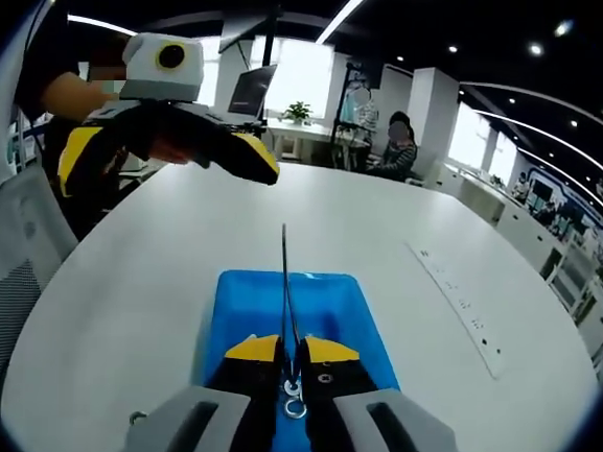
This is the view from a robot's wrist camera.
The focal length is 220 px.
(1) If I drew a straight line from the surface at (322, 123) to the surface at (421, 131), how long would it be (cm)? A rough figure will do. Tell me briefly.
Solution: approx 194 cm
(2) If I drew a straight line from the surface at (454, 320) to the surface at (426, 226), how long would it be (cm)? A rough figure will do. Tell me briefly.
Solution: approx 30 cm
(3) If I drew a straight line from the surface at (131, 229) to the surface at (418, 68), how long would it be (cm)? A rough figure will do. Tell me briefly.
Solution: approx 503 cm
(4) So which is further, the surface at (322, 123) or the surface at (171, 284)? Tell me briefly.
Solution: Farther: the surface at (322, 123)
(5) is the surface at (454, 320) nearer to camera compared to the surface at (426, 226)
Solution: yes
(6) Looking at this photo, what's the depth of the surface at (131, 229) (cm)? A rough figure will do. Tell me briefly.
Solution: 28 cm.
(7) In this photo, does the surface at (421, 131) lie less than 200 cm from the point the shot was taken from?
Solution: no
